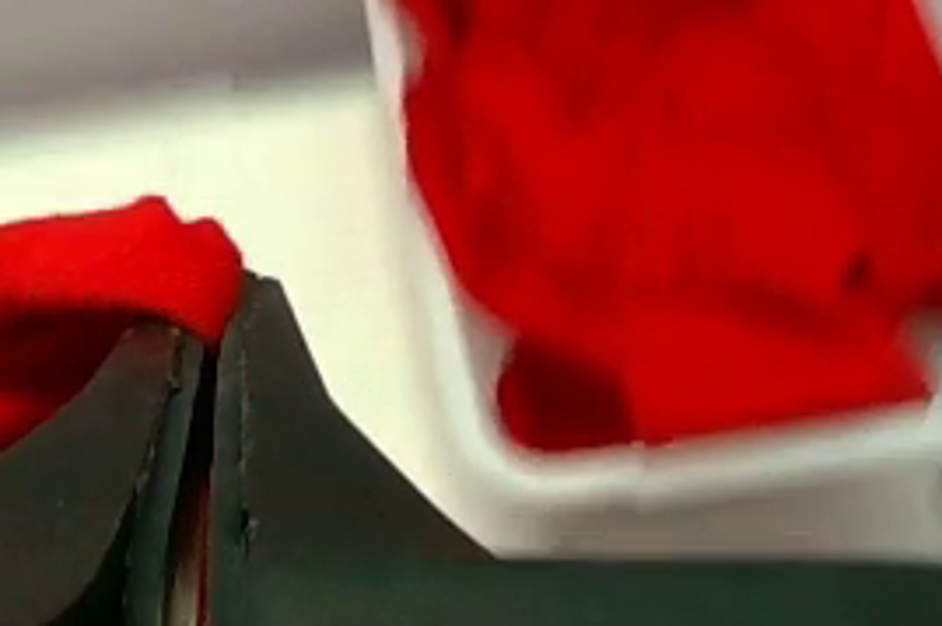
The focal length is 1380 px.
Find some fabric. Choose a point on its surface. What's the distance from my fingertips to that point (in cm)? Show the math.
Where the fingertips would meet: at (223, 313), depth ≈ 14.9 cm
Fabric: at (688, 148), depth ≈ 65.1 cm
Ahead = object depth − fingertip depth = 65.1 − 14.9 = 50.2 cm
Right of the fingertips ≈ 19.9 cm
Down from the fingertips ≈ -2.2 cm
Straight-line distance = √(ahead² + right² + down²) = √(50.2² + 19.9² + (-2.2)²) = 54.0 cm
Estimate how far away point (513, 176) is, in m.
0.659
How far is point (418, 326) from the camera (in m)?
0.675
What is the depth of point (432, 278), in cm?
57.3
